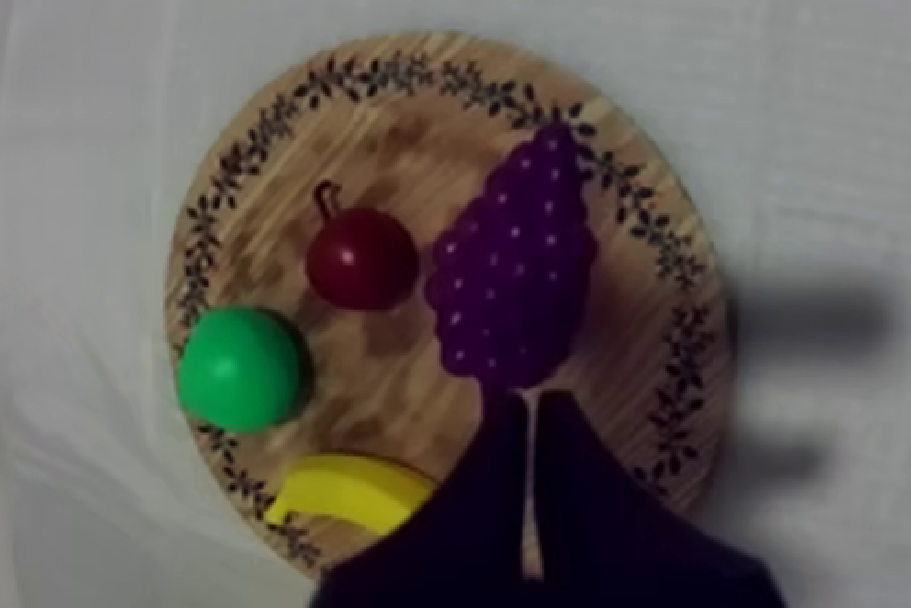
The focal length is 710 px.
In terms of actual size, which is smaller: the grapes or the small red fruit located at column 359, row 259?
small red fruit
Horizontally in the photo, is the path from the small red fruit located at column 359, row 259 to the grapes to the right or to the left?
right
